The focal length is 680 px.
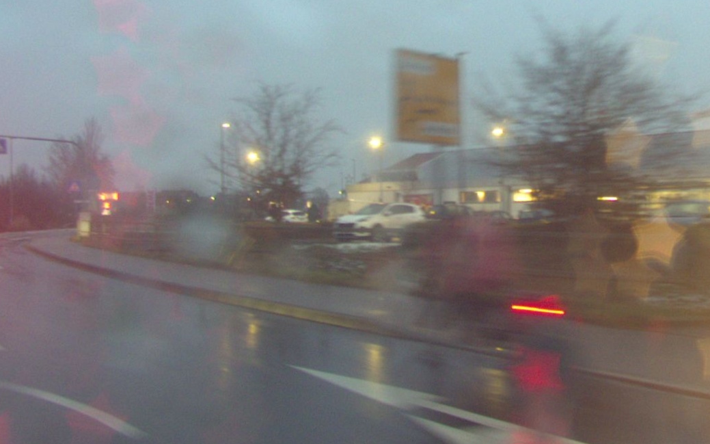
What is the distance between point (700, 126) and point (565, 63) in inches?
168

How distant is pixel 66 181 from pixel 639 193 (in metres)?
35.9

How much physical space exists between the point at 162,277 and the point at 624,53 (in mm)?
12261

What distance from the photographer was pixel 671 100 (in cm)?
1514

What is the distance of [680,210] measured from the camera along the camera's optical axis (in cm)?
1637

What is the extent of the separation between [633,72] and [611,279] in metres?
8.29

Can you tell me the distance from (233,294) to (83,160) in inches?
1332

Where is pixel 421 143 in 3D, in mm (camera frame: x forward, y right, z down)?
(11204, 1119, -1269)

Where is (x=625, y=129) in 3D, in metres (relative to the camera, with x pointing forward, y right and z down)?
(16.80, 6.95, -2.29)

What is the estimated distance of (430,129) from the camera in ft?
37.2

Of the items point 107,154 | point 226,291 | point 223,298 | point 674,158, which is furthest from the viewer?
point 107,154

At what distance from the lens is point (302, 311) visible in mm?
10602

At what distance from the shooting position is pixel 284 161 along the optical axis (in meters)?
30.9

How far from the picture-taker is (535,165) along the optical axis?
16239 millimetres

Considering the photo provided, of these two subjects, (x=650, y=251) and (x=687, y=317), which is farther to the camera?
(x=650, y=251)

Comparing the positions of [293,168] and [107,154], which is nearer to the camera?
[293,168]

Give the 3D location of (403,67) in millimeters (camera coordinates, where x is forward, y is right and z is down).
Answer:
(11019, 807, -2447)

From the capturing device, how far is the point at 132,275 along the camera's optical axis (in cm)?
1805

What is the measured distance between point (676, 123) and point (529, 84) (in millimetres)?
3927

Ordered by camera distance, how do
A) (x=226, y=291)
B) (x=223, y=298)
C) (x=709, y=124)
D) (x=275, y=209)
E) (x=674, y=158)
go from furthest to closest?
(x=275, y=209)
(x=709, y=124)
(x=674, y=158)
(x=226, y=291)
(x=223, y=298)

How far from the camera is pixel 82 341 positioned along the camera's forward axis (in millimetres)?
43206

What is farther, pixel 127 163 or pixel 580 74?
pixel 127 163

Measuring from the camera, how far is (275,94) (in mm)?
30691
